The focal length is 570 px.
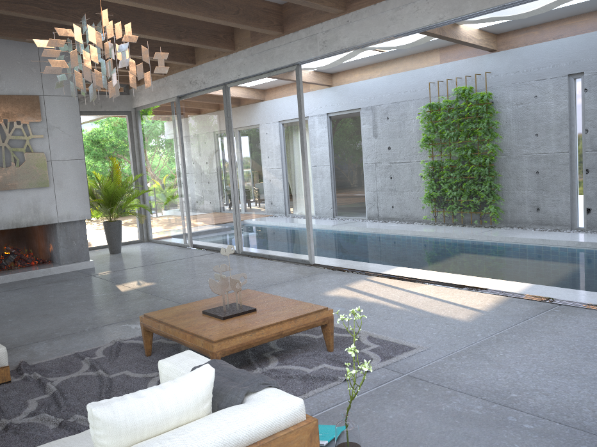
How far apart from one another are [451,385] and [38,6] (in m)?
6.20

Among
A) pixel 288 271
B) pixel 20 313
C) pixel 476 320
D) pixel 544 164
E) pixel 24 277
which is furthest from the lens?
pixel 544 164

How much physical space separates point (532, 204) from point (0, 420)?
28.3 feet

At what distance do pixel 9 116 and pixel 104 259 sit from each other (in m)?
2.81

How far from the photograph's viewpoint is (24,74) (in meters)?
8.22

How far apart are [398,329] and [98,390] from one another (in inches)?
93.5

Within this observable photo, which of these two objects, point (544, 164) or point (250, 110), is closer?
point (250, 110)

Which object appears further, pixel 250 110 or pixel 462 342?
pixel 250 110

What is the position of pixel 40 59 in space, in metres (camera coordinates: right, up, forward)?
(-3.81, 2.43, 8.36)

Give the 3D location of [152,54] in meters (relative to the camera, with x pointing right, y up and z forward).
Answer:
(-2.27, 2.64, 8.82)

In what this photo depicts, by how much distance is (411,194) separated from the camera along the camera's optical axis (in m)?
11.6

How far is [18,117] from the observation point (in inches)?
321

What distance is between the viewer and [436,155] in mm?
10671

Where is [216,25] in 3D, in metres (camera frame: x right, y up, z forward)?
(-1.18, 2.86, 8.18)

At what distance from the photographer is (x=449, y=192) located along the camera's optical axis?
10534 mm

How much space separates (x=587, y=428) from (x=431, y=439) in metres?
0.79

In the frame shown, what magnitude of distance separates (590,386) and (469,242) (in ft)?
19.4

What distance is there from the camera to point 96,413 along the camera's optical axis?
1950mm

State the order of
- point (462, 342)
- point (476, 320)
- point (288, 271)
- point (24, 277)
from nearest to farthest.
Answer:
point (462, 342)
point (476, 320)
point (288, 271)
point (24, 277)

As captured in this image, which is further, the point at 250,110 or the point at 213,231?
the point at 213,231

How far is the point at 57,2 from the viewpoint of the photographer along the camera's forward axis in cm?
678

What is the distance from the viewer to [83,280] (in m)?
7.95

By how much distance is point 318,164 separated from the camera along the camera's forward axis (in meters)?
13.7
